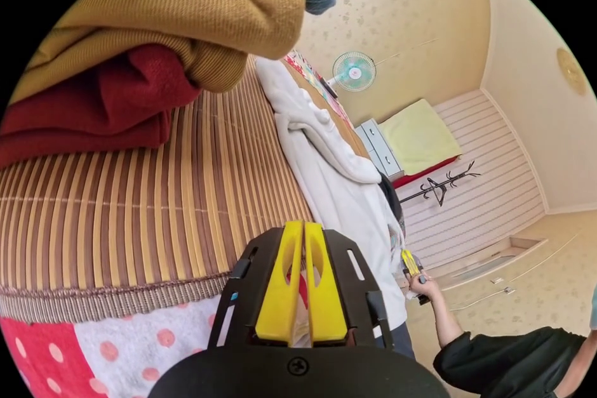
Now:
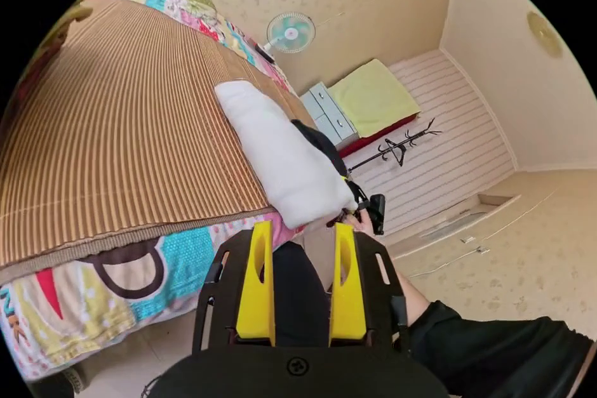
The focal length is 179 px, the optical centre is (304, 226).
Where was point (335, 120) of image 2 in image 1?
[383, 156]
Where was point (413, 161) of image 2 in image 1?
[451, 201]
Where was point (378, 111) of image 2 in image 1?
[423, 151]
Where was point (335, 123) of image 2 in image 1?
[383, 159]
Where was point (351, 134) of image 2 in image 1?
[397, 171]
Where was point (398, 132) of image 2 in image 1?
[440, 172]
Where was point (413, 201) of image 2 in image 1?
[449, 240]
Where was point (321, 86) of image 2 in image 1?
[372, 122]
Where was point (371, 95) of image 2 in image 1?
[418, 135]
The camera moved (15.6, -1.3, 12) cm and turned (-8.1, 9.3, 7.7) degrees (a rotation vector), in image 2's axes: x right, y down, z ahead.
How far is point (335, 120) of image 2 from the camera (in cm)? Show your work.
In image 1: (383, 156)
Lens distortion: too large to triangulate
Depth: about 187.0 cm
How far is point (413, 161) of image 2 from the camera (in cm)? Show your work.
In image 1: (451, 201)
Lens distortion: too large to triangulate
Depth: about 199.9 cm
